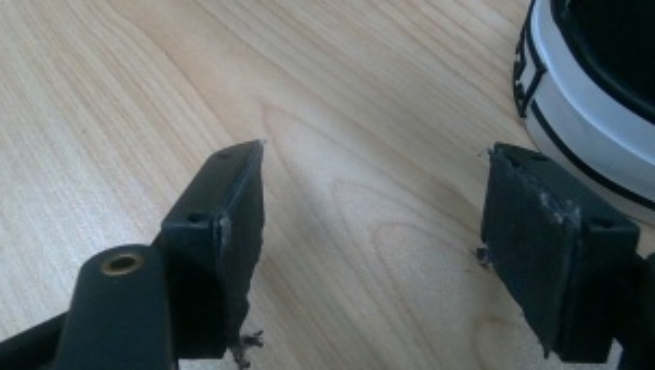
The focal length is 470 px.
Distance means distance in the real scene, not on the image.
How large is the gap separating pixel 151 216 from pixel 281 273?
3.7 cm

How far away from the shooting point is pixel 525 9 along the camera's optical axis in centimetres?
13.6

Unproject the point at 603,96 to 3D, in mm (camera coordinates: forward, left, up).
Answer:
(86, -51, 16)

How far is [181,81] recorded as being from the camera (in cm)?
13.8

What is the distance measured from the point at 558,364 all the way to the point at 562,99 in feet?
0.176

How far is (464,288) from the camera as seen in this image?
0.104 meters

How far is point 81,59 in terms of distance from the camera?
0.480ft

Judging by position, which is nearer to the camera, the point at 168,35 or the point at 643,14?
the point at 643,14

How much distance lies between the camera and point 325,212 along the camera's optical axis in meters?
0.116

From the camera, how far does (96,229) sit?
0.120m

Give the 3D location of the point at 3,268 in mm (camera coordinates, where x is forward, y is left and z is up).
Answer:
(118, 81, -21)

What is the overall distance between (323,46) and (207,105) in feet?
0.124

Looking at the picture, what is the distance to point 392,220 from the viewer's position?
0.370 ft

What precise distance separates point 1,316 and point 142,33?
0.292ft

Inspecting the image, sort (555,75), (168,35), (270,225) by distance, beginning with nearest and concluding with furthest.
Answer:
1. (555,75)
2. (270,225)
3. (168,35)

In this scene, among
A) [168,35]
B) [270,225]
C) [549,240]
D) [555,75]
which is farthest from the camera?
[168,35]

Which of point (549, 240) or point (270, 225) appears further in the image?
point (270, 225)

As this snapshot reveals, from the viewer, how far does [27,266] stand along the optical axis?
4.64 inches

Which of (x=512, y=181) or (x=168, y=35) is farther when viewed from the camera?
(x=168, y=35)

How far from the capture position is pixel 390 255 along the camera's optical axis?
0.358 ft

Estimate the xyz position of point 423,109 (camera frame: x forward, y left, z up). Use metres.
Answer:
(0.125, -0.025, 0.020)

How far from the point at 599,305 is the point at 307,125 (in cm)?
8.0

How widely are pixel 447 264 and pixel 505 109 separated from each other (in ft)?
0.147
